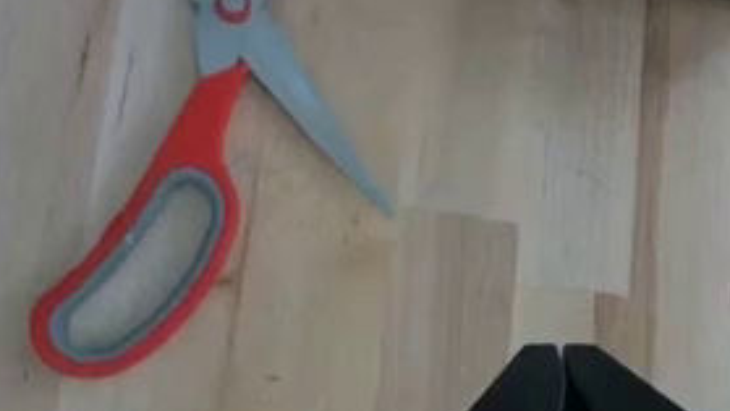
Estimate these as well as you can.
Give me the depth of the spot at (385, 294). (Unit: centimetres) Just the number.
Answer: 27.2
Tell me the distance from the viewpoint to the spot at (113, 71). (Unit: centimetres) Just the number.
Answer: 26.7
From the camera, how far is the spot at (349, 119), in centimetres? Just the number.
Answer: 27.9
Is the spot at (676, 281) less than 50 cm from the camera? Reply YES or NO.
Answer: YES
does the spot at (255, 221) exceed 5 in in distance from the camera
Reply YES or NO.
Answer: YES
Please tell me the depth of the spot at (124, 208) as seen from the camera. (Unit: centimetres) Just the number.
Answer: 26.0
